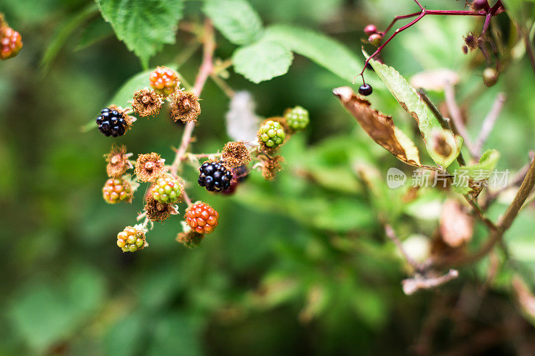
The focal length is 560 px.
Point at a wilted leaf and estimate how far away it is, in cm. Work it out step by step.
Location: (414, 108)
Opposite edges: (364, 52), (453, 160)
Apparent size = sqrt((453 - 364)^2 + (160 - 52)^2) = 140 px
Actual size: about 5.6 cm
Distance from the camera = focal length * actual size / apparent size = 560 * 5.6 / 140 = 22.4 cm
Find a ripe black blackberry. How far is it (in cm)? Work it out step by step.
Location: (215, 176)
Opposite edges: (198, 169), (229, 184)
Apparent size = sqrt((229 - 198)^2 + (184 - 169)^2) = 34 px
Actual size: about 1.4 cm
Distance from the camera = focal length * actual size / apparent size = 560 * 1.4 / 34 = 23.1 cm
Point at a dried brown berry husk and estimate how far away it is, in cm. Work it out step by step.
Location: (118, 161)
Opposite edges: (114, 177), (121, 145)
Apparent size = sqrt((121 - 114)^2 + (177 - 145)^2) = 33 px
Actual size: about 1.4 cm
Distance from the camera = focal length * actual size / apparent size = 560 * 1.4 / 33 = 23.8 cm
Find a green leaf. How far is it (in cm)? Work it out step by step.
Location: (317, 50)
Opposite edges: (269, 27), (360, 70)
Apparent size = sqrt((360 - 269)^2 + (70 - 27)^2) = 101 px
Actual size: about 5.2 cm
Distance from the camera = focal length * actual size / apparent size = 560 * 5.2 / 101 = 28.8 cm
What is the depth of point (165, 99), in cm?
24.2
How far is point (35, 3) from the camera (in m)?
0.362
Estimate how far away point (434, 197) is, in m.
0.331
